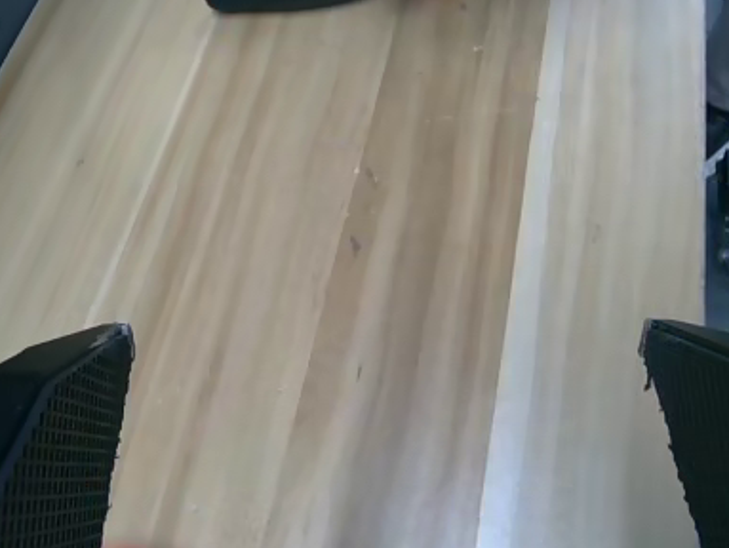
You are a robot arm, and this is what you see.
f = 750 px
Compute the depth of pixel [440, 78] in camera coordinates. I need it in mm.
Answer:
~294 mm.
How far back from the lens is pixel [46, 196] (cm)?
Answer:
~30.7 cm.
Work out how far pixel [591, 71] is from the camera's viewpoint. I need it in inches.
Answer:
~11.1 in.
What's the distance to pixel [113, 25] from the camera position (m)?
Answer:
~0.351 m.
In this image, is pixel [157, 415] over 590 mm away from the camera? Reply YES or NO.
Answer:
NO.
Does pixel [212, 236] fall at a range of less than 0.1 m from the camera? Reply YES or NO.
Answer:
NO.
